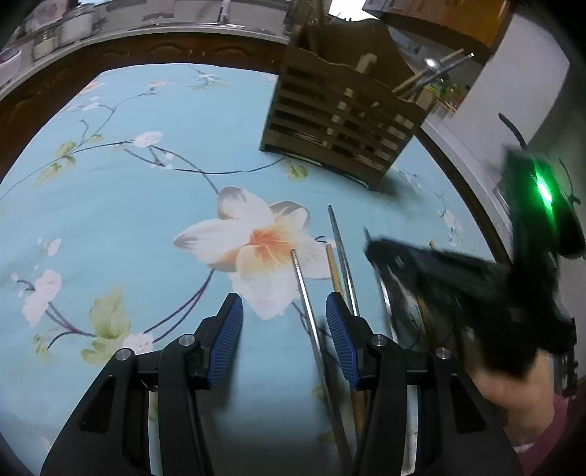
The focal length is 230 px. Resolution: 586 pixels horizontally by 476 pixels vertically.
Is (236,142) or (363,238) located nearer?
(363,238)

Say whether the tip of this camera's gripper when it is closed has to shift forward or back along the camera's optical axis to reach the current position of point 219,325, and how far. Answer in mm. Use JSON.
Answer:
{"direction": "back", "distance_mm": 43}

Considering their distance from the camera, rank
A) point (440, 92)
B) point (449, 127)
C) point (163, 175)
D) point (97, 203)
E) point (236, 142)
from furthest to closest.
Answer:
point (440, 92) → point (449, 127) → point (236, 142) → point (163, 175) → point (97, 203)

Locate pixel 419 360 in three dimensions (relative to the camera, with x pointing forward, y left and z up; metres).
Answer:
(0.064, -0.051, -0.044)

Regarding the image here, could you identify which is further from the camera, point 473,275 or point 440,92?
point 440,92

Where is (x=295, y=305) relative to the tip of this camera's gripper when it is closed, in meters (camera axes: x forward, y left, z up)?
(0.012, -0.009, -0.008)

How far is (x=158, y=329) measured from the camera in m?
0.108

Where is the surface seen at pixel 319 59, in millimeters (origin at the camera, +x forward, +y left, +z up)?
(143, -31, 152)

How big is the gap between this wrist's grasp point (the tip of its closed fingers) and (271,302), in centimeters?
1.2

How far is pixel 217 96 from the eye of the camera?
281 millimetres

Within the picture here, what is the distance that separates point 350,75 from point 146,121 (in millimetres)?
227

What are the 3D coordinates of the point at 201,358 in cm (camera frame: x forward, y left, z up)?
(6.8, 2.8, -4.1)

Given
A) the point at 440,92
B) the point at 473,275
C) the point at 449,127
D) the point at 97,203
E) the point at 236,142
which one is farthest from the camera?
the point at 440,92

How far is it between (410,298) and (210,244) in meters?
0.172

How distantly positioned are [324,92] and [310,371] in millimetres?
218

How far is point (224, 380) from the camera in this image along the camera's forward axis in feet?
0.341

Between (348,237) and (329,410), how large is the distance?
138mm

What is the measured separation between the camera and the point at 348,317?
9.3 centimetres

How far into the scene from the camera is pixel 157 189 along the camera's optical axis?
0.522ft

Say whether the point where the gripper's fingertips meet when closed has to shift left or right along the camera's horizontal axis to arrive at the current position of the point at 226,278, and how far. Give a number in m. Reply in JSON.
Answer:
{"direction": "left", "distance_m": 0.035}

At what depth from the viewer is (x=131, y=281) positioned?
11.6 centimetres

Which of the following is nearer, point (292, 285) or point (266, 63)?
point (292, 285)

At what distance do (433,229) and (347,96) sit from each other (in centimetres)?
19.9

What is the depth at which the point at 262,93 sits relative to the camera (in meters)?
0.325

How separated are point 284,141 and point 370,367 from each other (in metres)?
0.213

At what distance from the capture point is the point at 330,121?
192mm

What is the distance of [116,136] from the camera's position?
0.179 m
